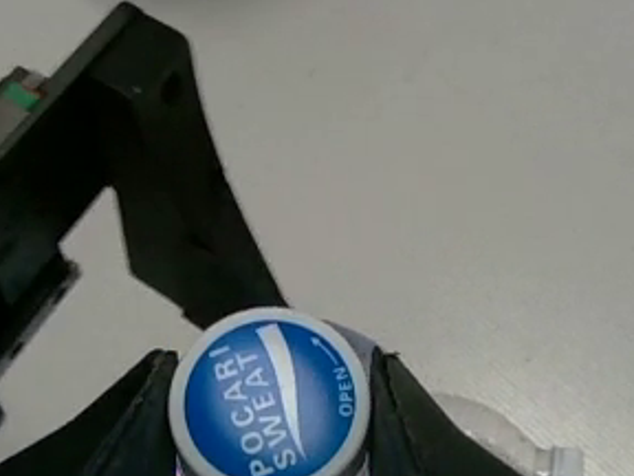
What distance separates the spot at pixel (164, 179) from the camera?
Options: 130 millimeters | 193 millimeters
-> 193 millimeters
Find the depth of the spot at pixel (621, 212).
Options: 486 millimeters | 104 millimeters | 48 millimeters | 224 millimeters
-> 486 millimeters
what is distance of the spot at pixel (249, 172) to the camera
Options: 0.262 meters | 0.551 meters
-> 0.551 meters
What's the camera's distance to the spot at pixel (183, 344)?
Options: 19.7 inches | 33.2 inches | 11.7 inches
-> 19.7 inches
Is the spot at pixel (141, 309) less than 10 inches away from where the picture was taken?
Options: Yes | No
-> No
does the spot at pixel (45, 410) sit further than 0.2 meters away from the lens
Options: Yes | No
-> Yes
